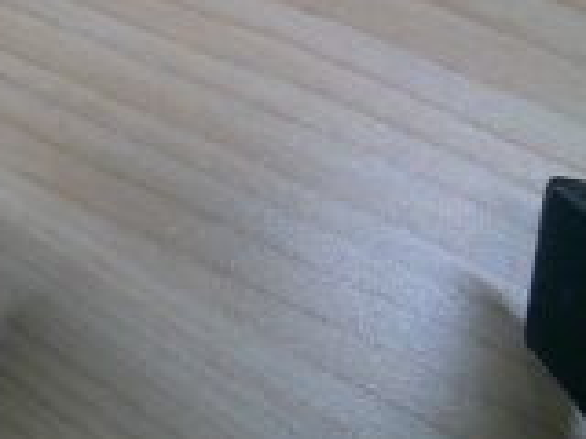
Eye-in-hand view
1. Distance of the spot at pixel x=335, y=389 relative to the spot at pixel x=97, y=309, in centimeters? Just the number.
3.3
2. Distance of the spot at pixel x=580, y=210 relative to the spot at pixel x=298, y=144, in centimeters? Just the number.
4.6
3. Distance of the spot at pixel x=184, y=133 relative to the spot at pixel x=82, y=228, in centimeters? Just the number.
2.1
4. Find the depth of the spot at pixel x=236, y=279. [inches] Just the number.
4.3
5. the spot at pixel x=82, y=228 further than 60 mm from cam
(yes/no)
yes
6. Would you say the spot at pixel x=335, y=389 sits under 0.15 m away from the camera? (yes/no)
yes
